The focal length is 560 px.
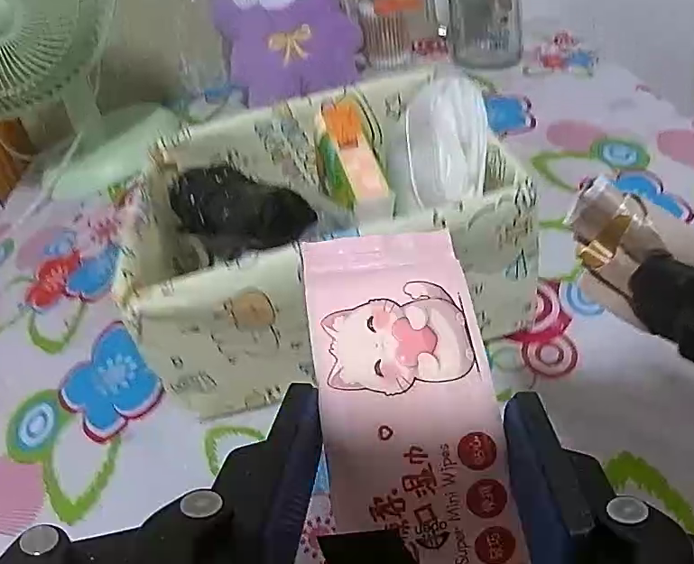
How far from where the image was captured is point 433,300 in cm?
13.1

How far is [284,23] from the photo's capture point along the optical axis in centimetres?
50.6

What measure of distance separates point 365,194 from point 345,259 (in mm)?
154

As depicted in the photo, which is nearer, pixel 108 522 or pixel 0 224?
pixel 108 522

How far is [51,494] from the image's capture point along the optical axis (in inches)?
10.91

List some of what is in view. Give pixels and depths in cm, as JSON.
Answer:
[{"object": "wipes pack", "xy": [403, 395], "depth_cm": 11.9}]

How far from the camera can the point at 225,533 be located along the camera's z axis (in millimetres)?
77

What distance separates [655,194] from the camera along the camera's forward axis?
35.6 cm

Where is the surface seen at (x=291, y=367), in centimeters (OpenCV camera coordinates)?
(-2.8, 4.2, 27.0)

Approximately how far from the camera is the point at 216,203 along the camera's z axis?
0.290 metres

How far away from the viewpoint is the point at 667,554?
6.0cm

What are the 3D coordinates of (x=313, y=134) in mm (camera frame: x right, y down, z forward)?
(-23, -95, 349)

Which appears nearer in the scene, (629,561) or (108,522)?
(629,561)

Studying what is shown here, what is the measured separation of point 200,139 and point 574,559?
1.071 ft

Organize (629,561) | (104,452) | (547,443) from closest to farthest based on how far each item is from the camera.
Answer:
(629,561)
(547,443)
(104,452)

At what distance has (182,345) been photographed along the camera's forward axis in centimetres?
24.3

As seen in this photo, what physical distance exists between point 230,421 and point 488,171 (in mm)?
190

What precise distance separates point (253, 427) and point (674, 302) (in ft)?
0.764
